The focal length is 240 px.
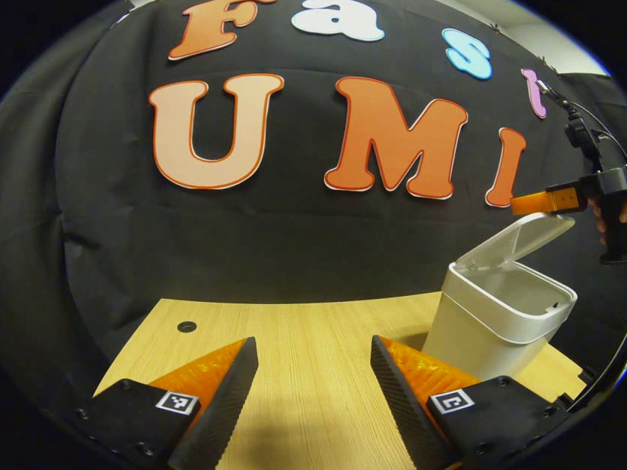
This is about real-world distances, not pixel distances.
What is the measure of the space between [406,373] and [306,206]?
1.554 ft

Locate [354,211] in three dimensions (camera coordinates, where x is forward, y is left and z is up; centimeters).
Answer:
(56.1, -9.8, 6.5)

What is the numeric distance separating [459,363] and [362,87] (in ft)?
2.119

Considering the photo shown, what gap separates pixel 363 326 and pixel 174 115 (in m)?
0.758

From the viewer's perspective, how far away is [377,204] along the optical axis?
1.843 ft

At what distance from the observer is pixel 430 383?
3.13 inches

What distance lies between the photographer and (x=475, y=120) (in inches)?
19.36

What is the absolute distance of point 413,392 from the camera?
0.075 metres

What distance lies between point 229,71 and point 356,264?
0.627m

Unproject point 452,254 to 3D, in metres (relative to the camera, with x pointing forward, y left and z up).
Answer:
(0.658, -0.435, -0.066)

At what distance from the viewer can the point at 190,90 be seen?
0.383 meters

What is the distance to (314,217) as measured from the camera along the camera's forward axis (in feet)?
1.810

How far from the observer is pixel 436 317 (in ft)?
1.230

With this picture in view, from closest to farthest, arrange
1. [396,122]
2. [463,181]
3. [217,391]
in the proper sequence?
[217,391], [396,122], [463,181]

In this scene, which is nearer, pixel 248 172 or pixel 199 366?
pixel 199 366

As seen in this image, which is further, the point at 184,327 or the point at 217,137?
the point at 184,327

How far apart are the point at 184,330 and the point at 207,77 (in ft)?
2.315

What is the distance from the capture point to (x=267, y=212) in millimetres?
529

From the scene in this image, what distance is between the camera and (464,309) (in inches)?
11.77

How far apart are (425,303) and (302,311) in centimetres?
40.4

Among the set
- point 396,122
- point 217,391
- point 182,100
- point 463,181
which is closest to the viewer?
point 217,391

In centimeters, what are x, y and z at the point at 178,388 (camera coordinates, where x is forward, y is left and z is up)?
(7.2, 6.0, -7.7)

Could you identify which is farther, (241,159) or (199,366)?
(241,159)
